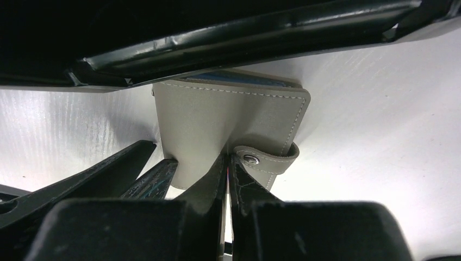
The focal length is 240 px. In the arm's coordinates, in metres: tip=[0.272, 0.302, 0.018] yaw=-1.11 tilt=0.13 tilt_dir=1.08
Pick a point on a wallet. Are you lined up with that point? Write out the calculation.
Wallet: at (231, 111)
Where the gripper would land: (228, 140)
Gap right in the image ≈ 0.003 m
Gap up in the image ≈ 0.037 m
Image right, in the arm's axes = (cos(yaw), sin(yaw)) = (cos(-1.11), sin(-1.11)) = (0.445, -0.896)
Image up, in the arm's axes = (-sin(yaw), cos(yaw)) = (0.896, 0.445)
Move = gap right · image right + gap up · image up = 0.003 · (0.445, -0.896) + 0.037 · (0.896, 0.445) = (0.034, 0.014) m
New position = tip + move = (0.272, 0.302) + (0.034, 0.014) = (0.306, 0.316) m
Length of the move = √(0.034² + 0.014²) = 0.037 m
Lined up (within 0.02 m)? 0.037 ≥ 0.02, so no
